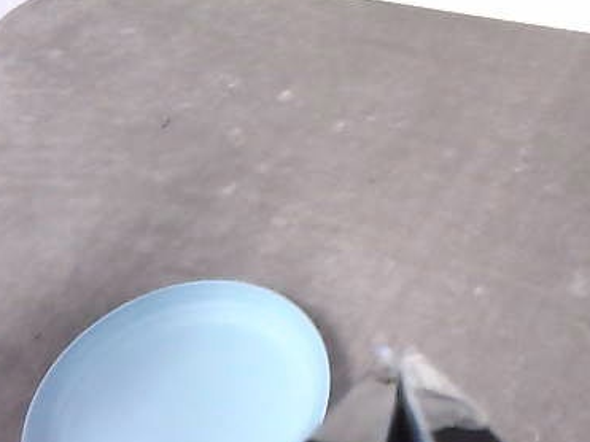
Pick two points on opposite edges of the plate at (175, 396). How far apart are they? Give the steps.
Physical size ≈ 19.9 cm
Opposite edges: (30, 401), (329, 392)
Size in pixels = sqrt((329 - 30)^2 + (401 - 392)^2) = 299 px
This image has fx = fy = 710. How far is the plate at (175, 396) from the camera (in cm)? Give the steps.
Distance = focal length * physical size / size in pixels = 710 * 19.9 / 299 = 47.3 cm
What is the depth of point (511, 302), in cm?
52.9
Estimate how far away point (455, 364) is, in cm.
49.7
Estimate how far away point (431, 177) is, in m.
0.629
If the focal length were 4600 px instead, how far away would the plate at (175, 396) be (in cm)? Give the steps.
Distance = focal length * physical size / size in pixels = 4600 * 19.9 / 299 = 306.2 cm
